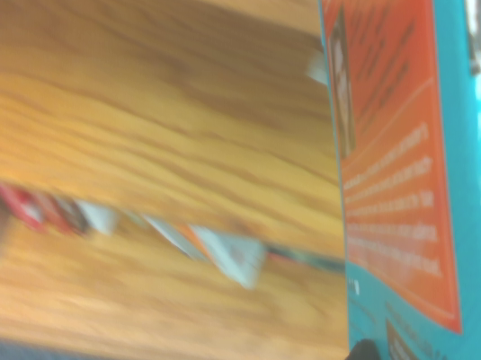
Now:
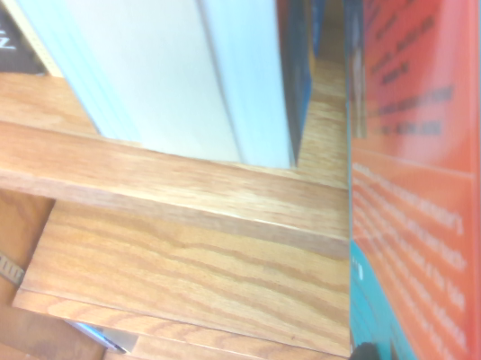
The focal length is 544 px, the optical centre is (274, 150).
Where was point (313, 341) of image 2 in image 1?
[167, 195]
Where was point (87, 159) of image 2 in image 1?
out of view
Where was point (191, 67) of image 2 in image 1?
out of view
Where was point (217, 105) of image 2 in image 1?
out of view
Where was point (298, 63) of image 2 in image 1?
out of view
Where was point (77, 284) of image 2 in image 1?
out of view
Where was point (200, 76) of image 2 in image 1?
out of view
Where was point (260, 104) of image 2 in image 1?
out of view
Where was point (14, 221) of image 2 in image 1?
out of view
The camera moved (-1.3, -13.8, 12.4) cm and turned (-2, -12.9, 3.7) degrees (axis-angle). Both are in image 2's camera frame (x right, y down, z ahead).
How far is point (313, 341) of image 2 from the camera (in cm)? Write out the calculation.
Same point in image 1: (167, 195)
Lens distortion: small
Corrected for the turn = (167, 195) rotated by (2, 12.9, -3.7) degrees = (293, 178)
Parallax in y = 178 - 341 = -163 px
Pixels from centre = 178 - 150 = 28 px
Depth = (focal length * move down - pixels from centre * move ahead) / parallax = (544 * (-13.8) - 28 * 12.4) / (-163) = (-7507.2 - 347.2) / (-163) = -7854.4 / (-163) = 48.2 cm
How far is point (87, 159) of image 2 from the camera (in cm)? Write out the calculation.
Same point in image 1: out of view, so can't triangulate
Depth: about 19.6 cm
